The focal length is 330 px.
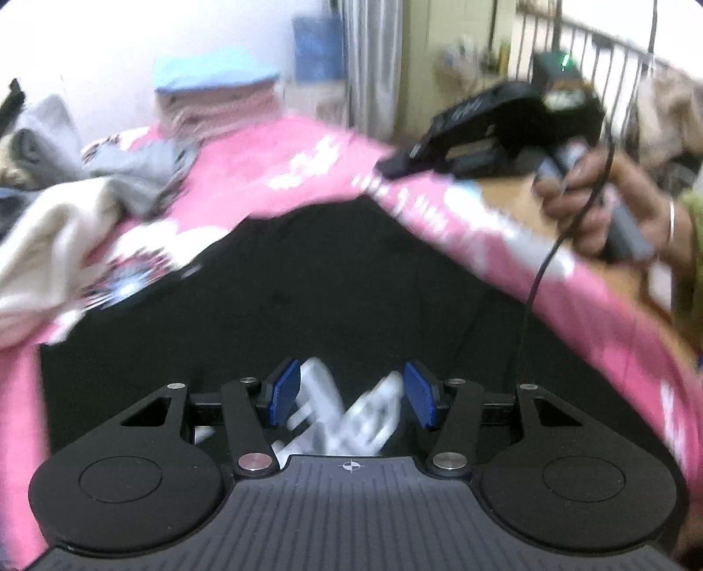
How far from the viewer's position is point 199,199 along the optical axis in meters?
0.397

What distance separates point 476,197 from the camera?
1.347 feet

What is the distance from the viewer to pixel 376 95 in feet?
4.627

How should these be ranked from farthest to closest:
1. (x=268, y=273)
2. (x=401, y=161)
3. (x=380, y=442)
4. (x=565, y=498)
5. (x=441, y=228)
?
(x=441, y=228), (x=268, y=273), (x=401, y=161), (x=380, y=442), (x=565, y=498)

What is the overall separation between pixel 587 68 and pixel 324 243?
2.801 metres

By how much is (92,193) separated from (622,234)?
1.672 ft

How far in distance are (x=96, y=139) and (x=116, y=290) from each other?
50.61 inches

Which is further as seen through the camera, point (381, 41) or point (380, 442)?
point (381, 41)

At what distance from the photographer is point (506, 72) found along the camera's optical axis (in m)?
1.362

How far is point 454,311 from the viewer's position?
10.59 inches

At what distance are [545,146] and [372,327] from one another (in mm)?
198

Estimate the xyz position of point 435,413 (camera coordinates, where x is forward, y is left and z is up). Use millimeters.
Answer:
(97, -26, -39)

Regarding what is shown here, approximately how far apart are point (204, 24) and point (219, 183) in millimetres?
1265

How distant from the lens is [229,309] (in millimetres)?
272

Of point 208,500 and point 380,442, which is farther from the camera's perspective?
point 380,442

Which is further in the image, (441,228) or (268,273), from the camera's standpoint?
(441,228)

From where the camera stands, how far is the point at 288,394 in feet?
0.391

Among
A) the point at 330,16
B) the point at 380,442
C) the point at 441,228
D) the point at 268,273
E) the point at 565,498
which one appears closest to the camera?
the point at 565,498

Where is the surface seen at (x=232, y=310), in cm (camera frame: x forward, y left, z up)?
(27.1, 10.2, -1.8)

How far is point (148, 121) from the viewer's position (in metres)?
1.128

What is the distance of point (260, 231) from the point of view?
0.335 meters

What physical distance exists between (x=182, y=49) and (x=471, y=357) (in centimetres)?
159.1

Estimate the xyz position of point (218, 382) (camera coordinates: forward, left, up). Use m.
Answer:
(0.227, 0.100, -0.070)
